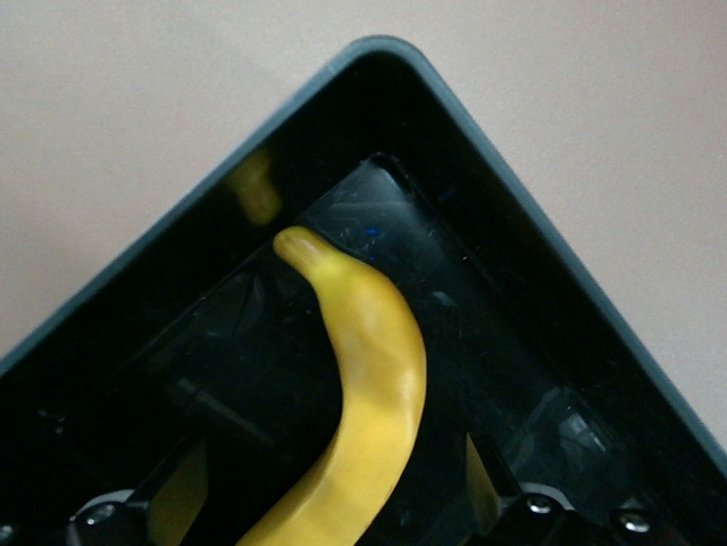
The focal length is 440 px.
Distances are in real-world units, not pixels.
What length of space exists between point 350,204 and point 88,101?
0.431ft

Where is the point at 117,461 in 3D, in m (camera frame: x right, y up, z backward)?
(-0.130, -0.095, -0.227)

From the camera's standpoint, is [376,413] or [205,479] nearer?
[205,479]

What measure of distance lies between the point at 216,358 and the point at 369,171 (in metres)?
0.12

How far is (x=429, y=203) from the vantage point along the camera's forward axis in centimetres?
20.1

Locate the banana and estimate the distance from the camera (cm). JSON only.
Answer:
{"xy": [375, 364], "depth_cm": 18.6}

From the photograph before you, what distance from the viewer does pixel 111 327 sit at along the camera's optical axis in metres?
0.15

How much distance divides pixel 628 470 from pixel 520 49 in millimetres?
206

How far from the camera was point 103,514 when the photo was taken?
10.3cm

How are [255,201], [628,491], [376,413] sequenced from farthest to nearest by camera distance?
[628,491] → [376,413] → [255,201]

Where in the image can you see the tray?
(489, 228)

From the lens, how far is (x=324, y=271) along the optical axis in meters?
0.20

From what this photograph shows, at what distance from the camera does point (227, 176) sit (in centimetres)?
11.4

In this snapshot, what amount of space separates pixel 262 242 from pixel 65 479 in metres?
0.15

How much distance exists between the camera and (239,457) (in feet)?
0.74

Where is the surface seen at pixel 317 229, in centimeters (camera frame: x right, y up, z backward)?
(-2.3, 2.3, -20.7)

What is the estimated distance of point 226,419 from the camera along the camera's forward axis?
0.729 feet

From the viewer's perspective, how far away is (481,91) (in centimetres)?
19.7

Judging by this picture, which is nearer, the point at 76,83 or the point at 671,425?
the point at 671,425
